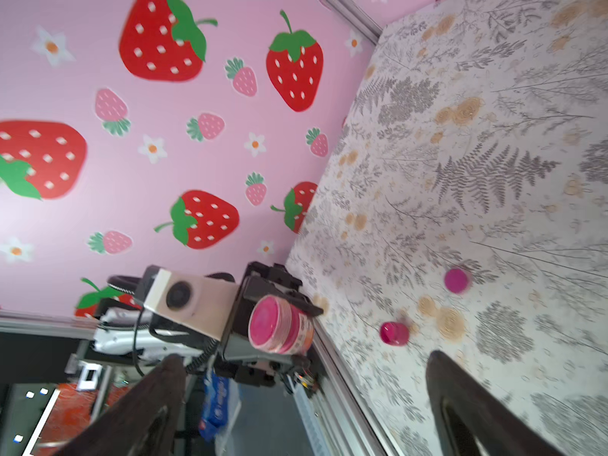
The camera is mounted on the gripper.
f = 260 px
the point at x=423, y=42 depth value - 54.5cm.
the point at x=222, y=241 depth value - 78.1cm.
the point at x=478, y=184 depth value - 36.7cm.
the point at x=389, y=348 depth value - 42.0cm.
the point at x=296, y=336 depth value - 16.8cm.
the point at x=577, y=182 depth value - 27.8cm.
